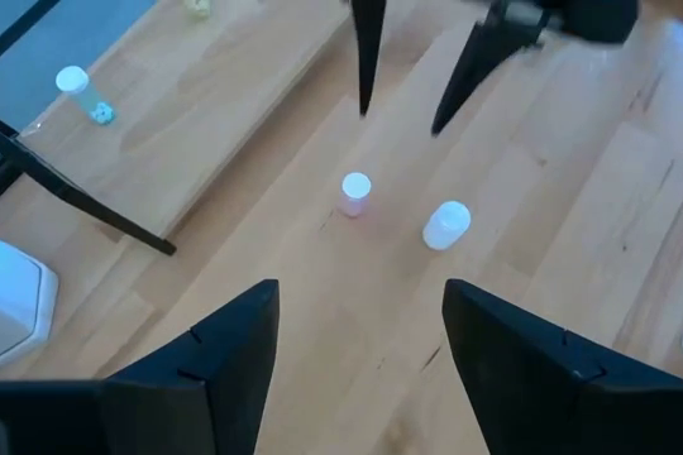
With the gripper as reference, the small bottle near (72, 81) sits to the left.
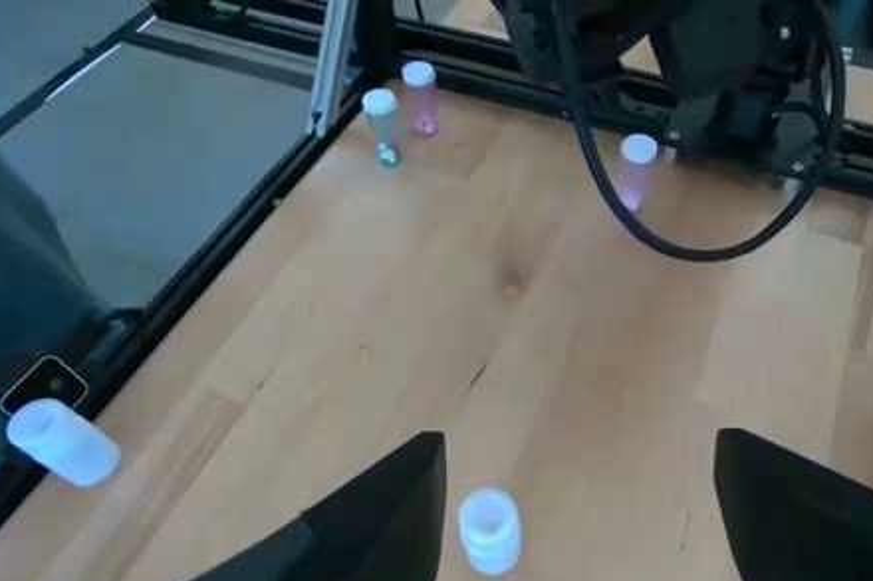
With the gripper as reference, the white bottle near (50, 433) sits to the left.
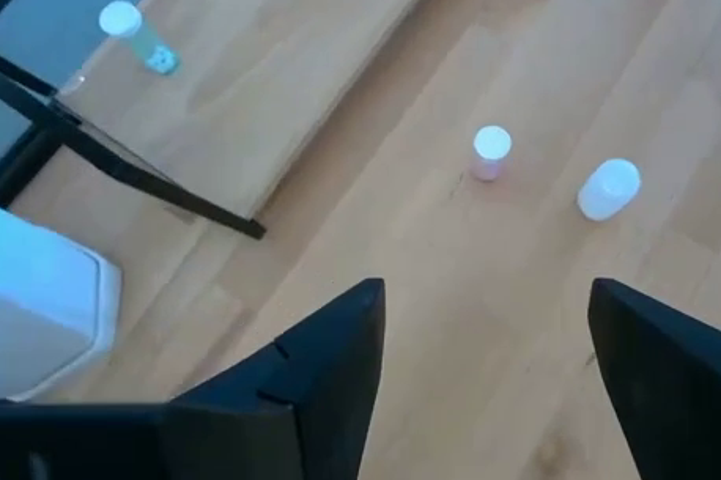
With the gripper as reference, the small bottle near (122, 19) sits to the left.
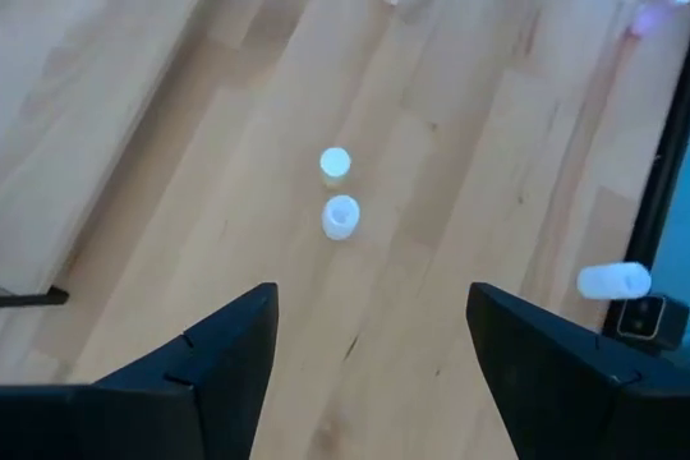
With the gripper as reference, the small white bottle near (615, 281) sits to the right.
